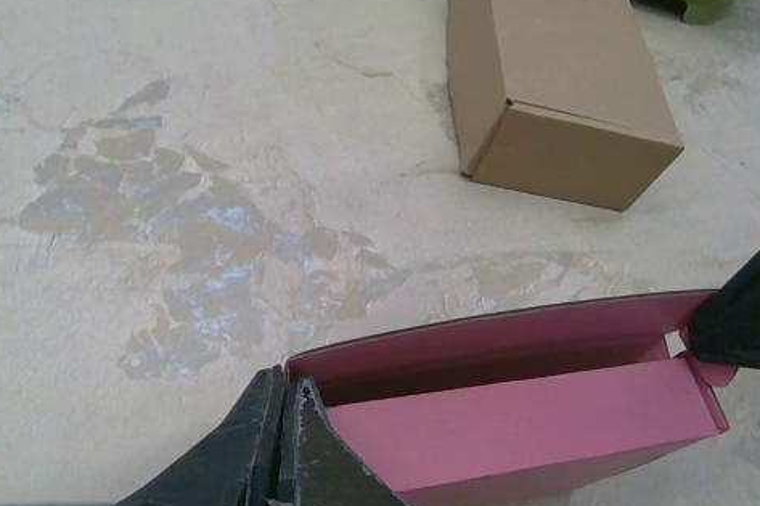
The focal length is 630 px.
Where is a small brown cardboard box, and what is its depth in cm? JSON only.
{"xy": [561, 114], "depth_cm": 29.5}
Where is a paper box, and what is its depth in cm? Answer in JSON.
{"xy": [479, 412], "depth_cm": 16.1}
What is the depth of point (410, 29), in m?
0.40
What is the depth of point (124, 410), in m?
0.23
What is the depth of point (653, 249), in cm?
33.2
